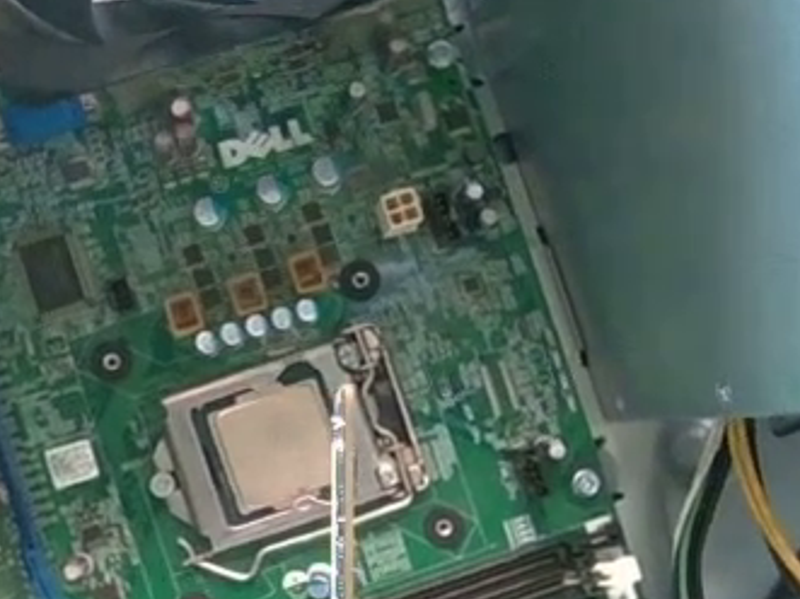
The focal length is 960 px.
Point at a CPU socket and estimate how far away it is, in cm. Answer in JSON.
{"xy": [247, 433], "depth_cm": 26.8}
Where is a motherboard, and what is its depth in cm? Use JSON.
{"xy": [6, 361], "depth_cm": 27.2}
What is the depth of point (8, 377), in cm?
27.2
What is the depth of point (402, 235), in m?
0.278
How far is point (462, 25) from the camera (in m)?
0.282
